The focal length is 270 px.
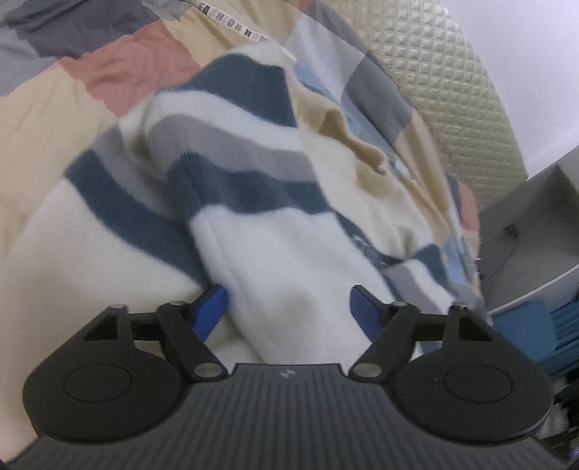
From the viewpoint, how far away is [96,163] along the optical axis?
147mm

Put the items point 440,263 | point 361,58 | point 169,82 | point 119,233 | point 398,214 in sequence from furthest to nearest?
point 361,58 → point 398,214 → point 440,263 → point 169,82 → point 119,233

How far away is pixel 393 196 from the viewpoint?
424 millimetres

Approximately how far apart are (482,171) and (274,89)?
1.21 m

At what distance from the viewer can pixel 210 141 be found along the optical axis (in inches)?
7.14

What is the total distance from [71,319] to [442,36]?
1.16 metres

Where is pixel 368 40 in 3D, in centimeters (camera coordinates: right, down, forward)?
(27.9, -65.4, 75.6)

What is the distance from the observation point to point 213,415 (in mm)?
44

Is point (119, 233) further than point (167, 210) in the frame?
No

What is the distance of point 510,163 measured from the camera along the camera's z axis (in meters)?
0.98

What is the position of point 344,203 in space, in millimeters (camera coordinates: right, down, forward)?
(72, -31, 352)

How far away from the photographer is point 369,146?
15.81 inches

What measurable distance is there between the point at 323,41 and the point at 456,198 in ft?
2.24

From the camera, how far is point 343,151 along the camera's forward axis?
1.324 feet

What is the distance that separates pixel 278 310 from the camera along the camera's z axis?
16.7 cm

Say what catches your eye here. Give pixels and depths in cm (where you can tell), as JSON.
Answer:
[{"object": "grey cabinet", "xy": [532, 231]}, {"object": "cream collar", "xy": [348, 142], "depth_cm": 40.1}]

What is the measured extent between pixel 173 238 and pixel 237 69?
0.19m

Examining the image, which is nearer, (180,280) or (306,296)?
(180,280)
